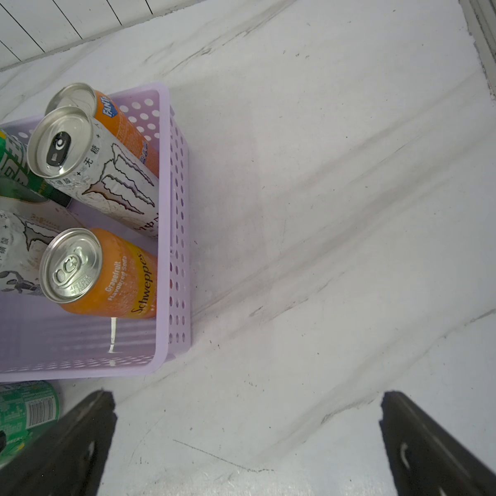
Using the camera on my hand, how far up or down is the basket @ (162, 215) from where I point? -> Looks like 0.5 cm up.
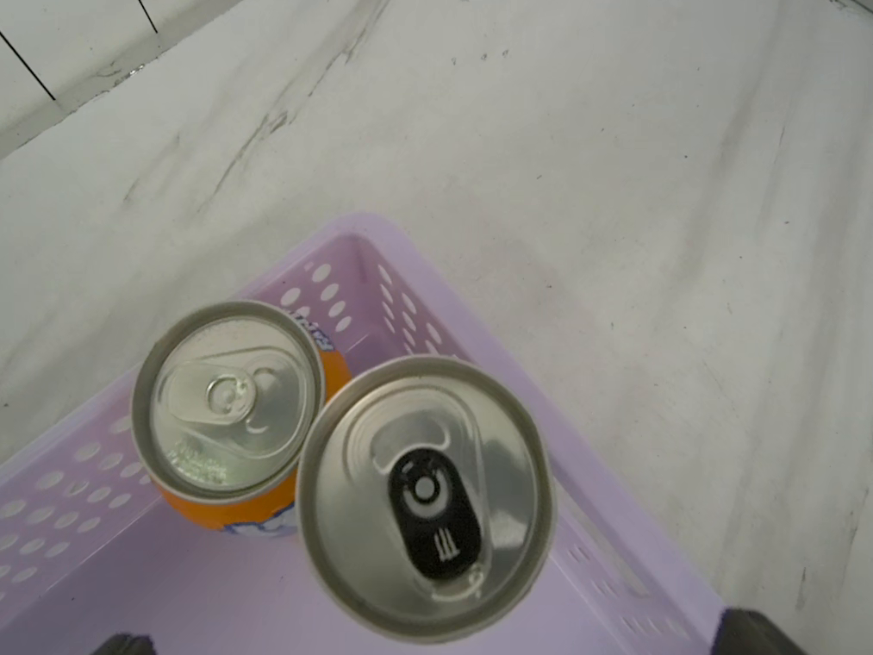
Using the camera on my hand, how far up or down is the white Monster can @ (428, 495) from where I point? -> Looks like 0.5 cm up.
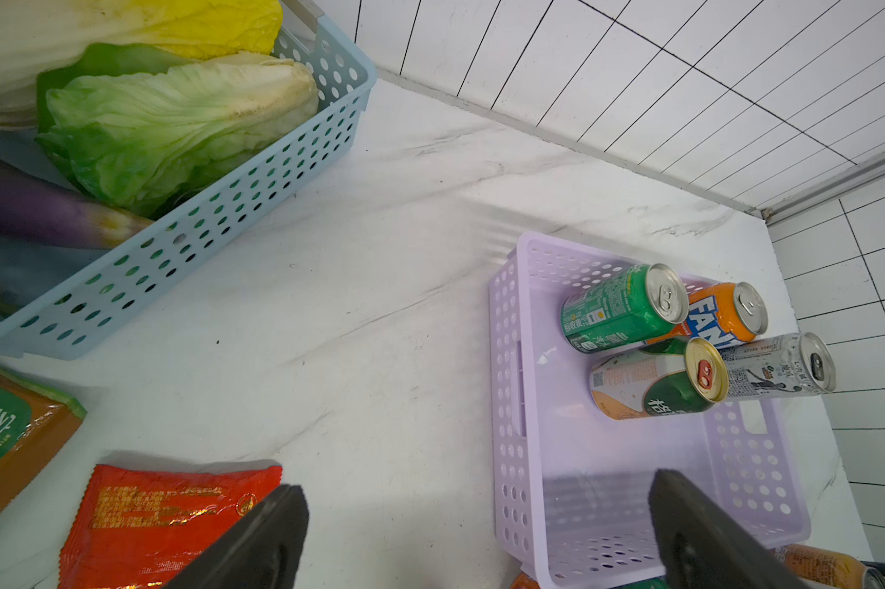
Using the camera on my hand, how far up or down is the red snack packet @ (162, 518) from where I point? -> Looks like 11.2 cm down.
